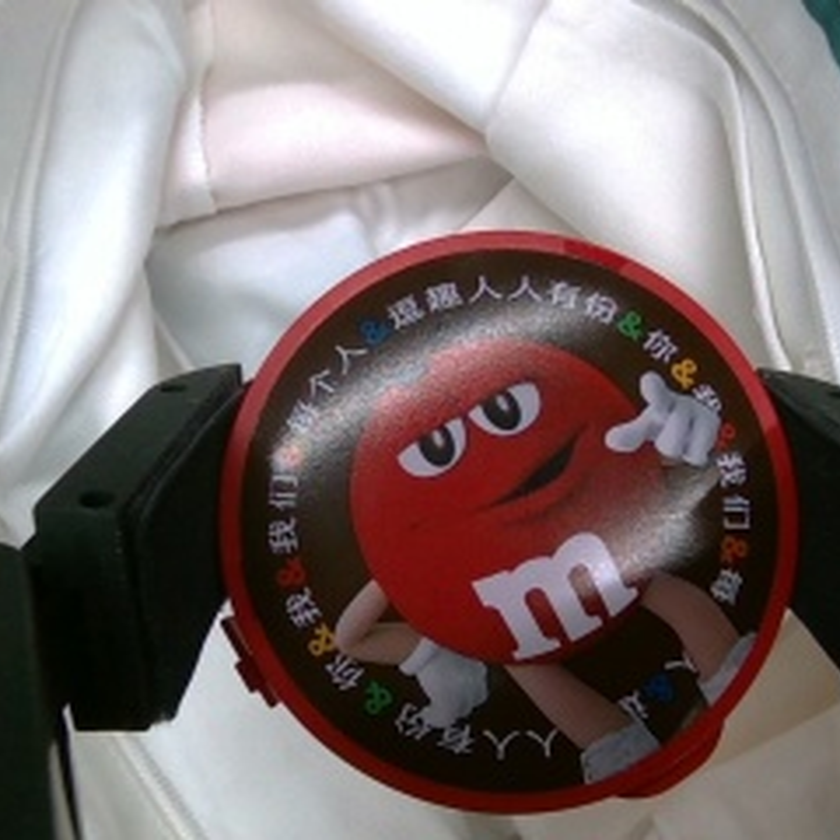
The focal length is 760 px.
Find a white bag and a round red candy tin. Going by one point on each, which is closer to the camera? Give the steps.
White bag: pixel (197, 152), depth: about 22.6 cm
Round red candy tin: pixel (512, 516), depth: about 8.4 cm
Comparison: 8.4 < 22.6
Closer to the camera: round red candy tin
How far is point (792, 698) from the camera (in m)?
0.22
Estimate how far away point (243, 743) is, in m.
0.18
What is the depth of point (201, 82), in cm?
23.5
